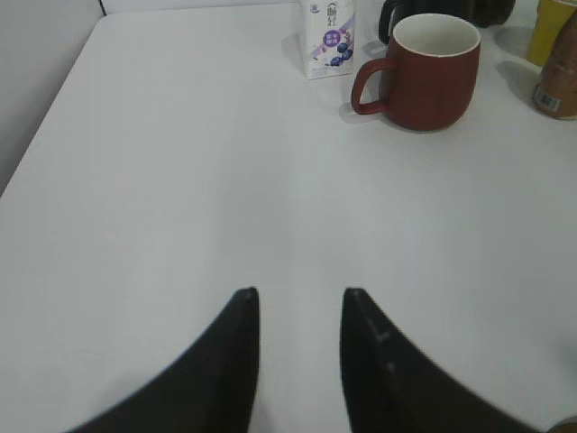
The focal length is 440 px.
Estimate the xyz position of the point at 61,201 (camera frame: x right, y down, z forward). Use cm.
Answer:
(-20.0, 0.0, 39.4)

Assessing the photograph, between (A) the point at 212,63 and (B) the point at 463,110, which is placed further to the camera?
(A) the point at 212,63

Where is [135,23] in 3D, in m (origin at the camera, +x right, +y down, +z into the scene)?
(-0.213, -0.248, 0.622)

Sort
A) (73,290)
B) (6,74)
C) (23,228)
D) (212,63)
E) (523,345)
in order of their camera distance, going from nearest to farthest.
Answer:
(523,345), (73,290), (23,228), (6,74), (212,63)

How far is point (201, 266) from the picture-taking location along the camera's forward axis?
1.119 feet

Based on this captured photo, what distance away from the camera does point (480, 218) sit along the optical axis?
0.36 m

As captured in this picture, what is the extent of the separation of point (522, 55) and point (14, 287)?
1.861ft

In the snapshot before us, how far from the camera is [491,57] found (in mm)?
527

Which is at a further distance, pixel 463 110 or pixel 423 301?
pixel 463 110

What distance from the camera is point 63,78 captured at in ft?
1.82

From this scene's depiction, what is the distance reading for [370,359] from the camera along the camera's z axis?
0.09 metres

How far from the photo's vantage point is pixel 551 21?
47.4 cm

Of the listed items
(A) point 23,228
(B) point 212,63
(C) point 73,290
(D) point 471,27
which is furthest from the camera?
(B) point 212,63

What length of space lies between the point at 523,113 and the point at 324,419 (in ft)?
1.18

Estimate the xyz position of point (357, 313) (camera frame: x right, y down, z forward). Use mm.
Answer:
(16, 25, 101)

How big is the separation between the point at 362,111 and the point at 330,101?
55 millimetres

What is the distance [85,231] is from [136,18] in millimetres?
388

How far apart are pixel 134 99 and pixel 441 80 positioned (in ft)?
1.06

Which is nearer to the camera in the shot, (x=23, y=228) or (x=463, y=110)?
(x=23, y=228)

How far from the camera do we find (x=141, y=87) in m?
0.51

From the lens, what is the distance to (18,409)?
0.905ft

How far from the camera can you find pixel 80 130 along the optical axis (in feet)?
1.52

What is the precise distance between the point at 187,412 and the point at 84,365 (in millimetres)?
268
